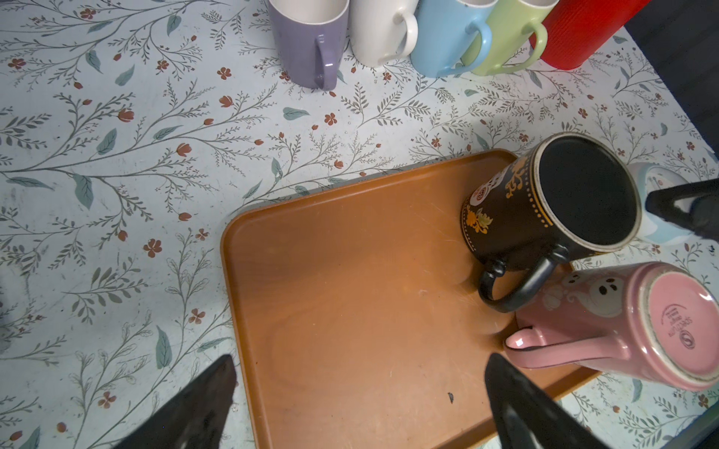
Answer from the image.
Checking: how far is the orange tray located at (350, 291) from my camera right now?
26.7 centimetres

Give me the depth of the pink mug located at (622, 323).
18.7 centimetres

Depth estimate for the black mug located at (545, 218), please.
20.0 centimetres

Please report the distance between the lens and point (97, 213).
25.2 centimetres

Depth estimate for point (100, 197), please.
25.6 centimetres

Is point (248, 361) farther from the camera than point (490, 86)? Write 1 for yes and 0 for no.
0

